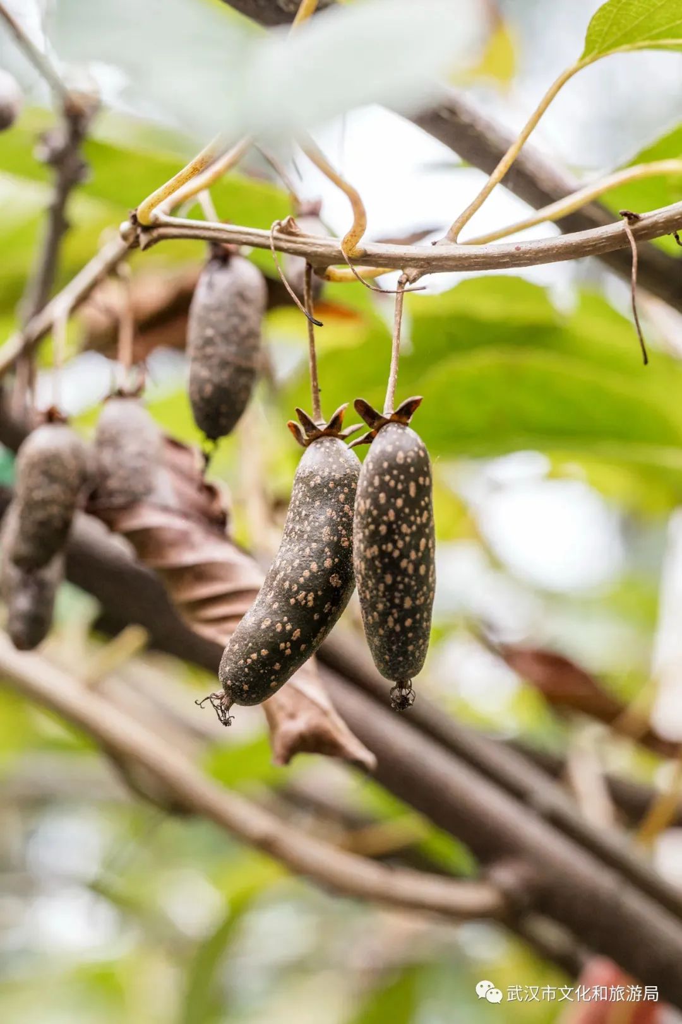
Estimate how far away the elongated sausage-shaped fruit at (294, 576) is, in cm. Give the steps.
Edges: (346, 405), (260, 704)
Physical size ≈ 4.0 cm
Size in the image = sqrt((346 - 260)^2 + (704 - 405)^2) = 311 px
Focal length ≈ 2450 px
Distance = focal length * physical size / size in the image = 2450 * 4.0 / 311 = 31.5 cm
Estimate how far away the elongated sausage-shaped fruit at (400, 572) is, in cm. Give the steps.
Edges: (388, 413), (400, 709)
Physical size ≈ 3.8 cm
Size in the image = sqrt((400 - 388)^2 + (709 - 413)^2) = 296 px
Distance = focal length * physical size / size in the image = 2450 * 3.8 / 296 = 31.5 cm
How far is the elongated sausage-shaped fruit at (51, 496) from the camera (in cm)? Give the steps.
Edges: (53, 421), (42, 568)
Physical size ≈ 2.3 cm
Size in the image = sqrt((53 - 42)^2 + (568 - 421)^2) = 147 px
Distance = focal length * physical size / size in the image = 2450 * 2.3 / 147 = 38.3 cm
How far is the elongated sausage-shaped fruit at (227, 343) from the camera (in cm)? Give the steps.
Edges: (233, 250), (211, 441)
Physical size ≈ 2.9 cm
Size in the image = sqrt((233 - 211)^2 + (441 - 250)^2) = 192 px
Distance = focal length * physical size / size in the image = 2450 * 2.9 / 192 = 37.0 cm
